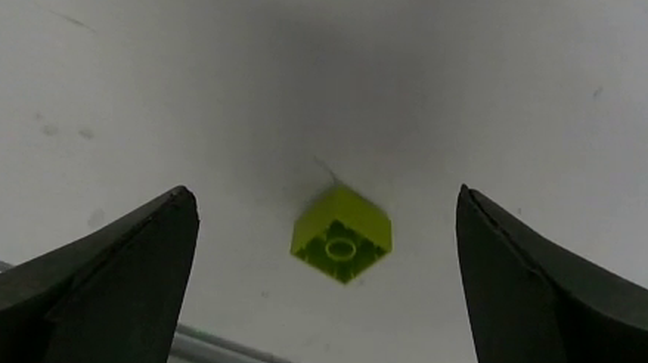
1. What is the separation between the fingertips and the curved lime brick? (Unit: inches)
about 3.9 in
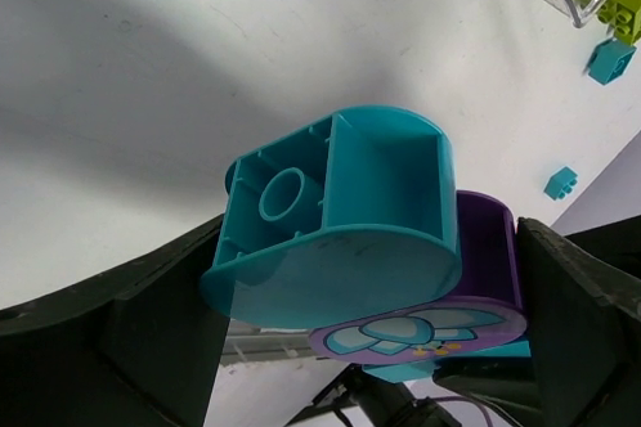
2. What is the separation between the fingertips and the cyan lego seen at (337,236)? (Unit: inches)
about 2.4 in
